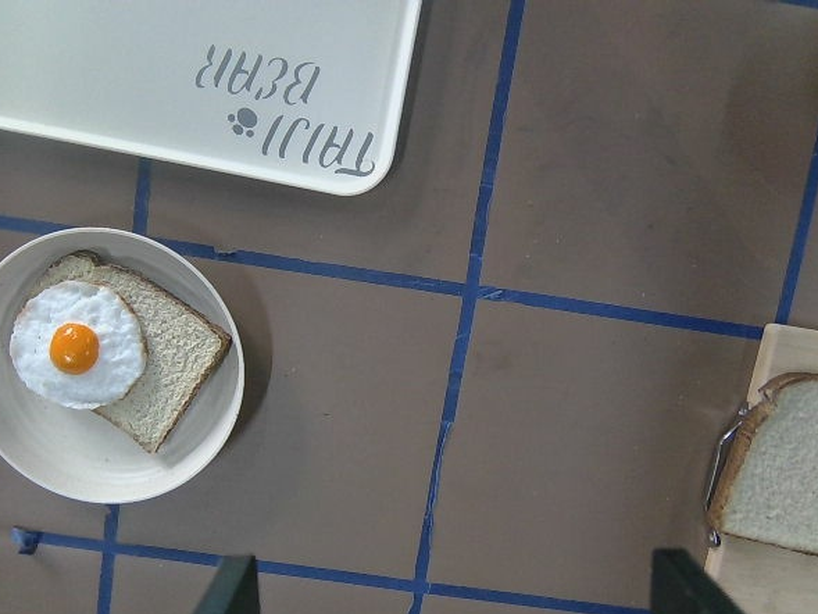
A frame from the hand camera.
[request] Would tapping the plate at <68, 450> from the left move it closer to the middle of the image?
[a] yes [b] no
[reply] [a] yes
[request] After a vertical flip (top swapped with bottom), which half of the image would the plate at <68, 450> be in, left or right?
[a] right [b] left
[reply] [b] left
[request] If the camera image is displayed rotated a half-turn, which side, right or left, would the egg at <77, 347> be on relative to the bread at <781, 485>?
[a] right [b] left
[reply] [a] right
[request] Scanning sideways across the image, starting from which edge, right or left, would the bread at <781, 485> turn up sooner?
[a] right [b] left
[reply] [a] right
